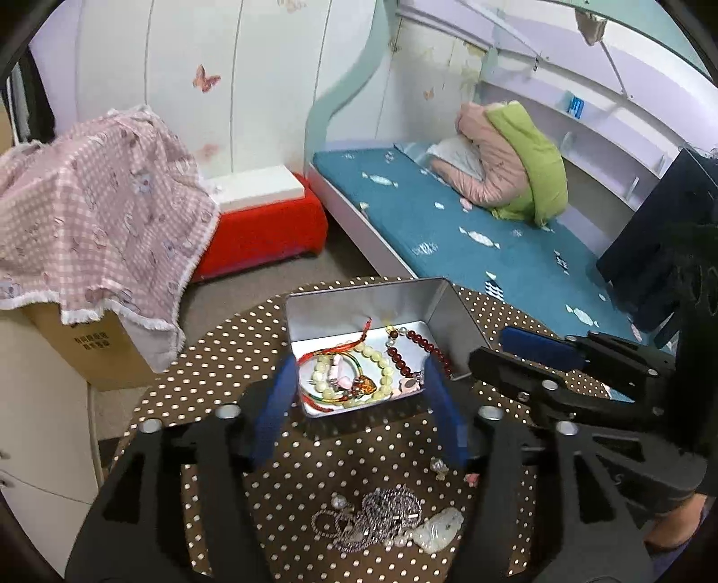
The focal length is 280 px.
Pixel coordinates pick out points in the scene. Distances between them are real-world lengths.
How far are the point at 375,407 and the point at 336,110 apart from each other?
1.41 m

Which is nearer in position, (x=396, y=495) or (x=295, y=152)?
(x=396, y=495)

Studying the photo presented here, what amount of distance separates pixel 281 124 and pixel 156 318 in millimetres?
1026

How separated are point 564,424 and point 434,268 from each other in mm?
756

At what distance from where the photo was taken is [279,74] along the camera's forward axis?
91.4 centimetres

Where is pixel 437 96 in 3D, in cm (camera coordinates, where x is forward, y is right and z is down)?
(133.9, 48.2, -117.8)

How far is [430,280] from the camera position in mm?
235

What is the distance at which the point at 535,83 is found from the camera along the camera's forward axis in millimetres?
1044

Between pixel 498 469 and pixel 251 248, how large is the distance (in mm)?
1197

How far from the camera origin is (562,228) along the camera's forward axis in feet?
4.05

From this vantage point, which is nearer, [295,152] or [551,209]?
[551,209]

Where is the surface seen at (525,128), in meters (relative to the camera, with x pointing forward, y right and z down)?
(0.954, 0.779, -0.754)

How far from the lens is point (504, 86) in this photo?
47.24 inches

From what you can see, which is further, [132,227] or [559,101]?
[559,101]

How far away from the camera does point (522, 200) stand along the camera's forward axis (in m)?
1.05

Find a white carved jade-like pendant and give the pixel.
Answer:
(438, 527)

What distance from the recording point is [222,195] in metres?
0.99

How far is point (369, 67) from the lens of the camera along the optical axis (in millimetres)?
1048

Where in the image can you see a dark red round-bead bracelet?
(420, 343)

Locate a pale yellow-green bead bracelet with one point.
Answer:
(355, 372)
